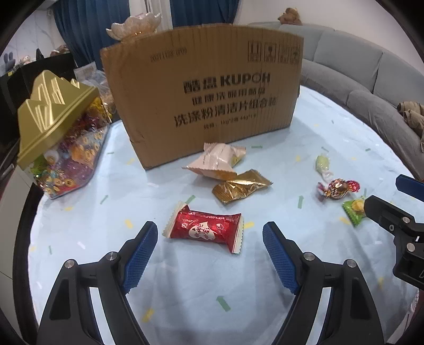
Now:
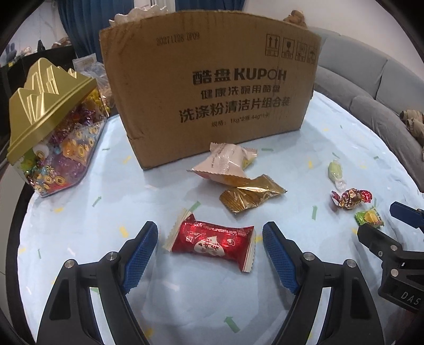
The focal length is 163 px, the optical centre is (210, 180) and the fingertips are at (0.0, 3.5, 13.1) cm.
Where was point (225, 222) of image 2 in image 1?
[216, 210]
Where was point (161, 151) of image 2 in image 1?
[160, 153]
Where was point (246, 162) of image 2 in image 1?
[235, 159]
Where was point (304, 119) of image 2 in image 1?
[294, 116]
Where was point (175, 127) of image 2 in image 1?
[171, 131]
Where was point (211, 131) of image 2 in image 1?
[203, 133]
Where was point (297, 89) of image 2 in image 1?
[282, 89]
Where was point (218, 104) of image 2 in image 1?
[208, 109]
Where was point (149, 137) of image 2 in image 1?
[149, 141]
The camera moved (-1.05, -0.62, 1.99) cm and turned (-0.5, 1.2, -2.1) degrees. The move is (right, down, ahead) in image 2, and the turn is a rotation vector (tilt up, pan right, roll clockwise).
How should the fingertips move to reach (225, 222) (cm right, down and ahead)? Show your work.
Same point in image 1: (216, 210)
Lens distortion: small
Corrected for the turn = (216, 210) rotated by (0.5, -1.2, 2.1) degrees = (212, 209)
Shift in x = 212 − 225 = -13 px
Pixels from centre = 212 − 210 = 2 px
Depth = (focal length × move right − pixels from centre × move ahead) ÷ shift = (163 × (-1.05) − 2 × 1.99) ÷ (-13) = (-171.15 − 3.98) ÷ (-13) = -175.13 ÷ (-13) = 13.5 cm
Right of the camera = (x − centre x) × depth ÷ focal length = (225 − 210) × 13.5 ÷ 163 = 1.2 cm
Down from the camera = (y − centre y) × depth ÷ focal length = (222 − 180) × 13.5 ÷ 163 = 3.5 cm
From the fingertips = (right, down, depth) − fingertips = (1.2, 3.5, 13.5) − (0.0, 3.5, 13.1) = (1.2, 0.0, 0.4) cm
Between the fingers? yes
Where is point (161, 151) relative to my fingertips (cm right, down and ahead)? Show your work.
Same point in image 1: (160, 153)
Lens distortion: small
Corrected for the turn = (160, 153) rotated by (0.5, -1.2, 2.1) degrees = (157, 149)
Shift in x = 157 − 161 = -4 px, too small to triangulate
Depth by eye ≈ 16.1 cm
Right of the camera ≈ -5.0 cm
Down from the camera ≈ -2.9 cm
From the fingertips = (right, down, depth) − fingertips = (-5.0, -2.9, 16.1) − (0.0, 3.5, 13.1) = (-5.0, -6.4, 3.0) cm
Between the fingers? no
